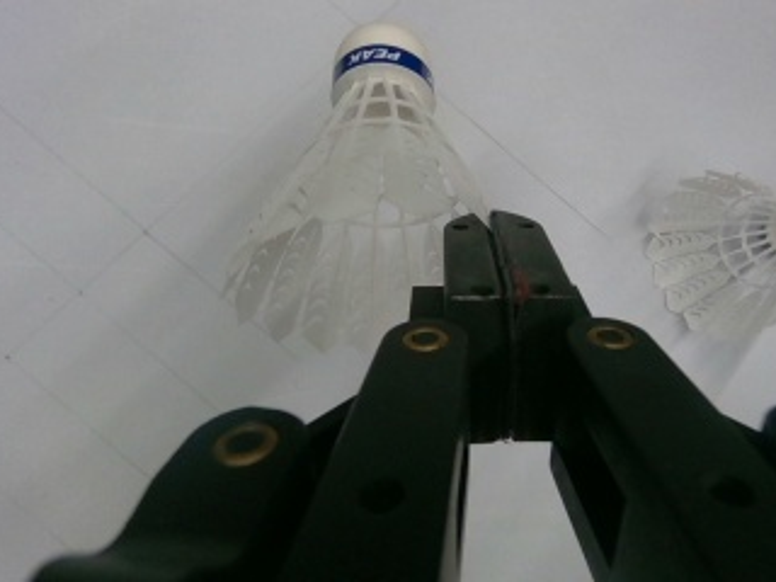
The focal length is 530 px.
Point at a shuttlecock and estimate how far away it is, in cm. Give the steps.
Location: (738, 241)
Endpoints: (713, 332), (756, 185)
Size in the image = sqrt((756 - 713)^2 + (332 - 185)^2) = 153 px
True size: about 6.2 cm
Depth = focal length * true size / size in the image = 530 * 6.2 / 153 = 21.5 cm
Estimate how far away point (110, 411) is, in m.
0.18
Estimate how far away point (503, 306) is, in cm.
9.0
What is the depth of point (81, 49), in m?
0.20
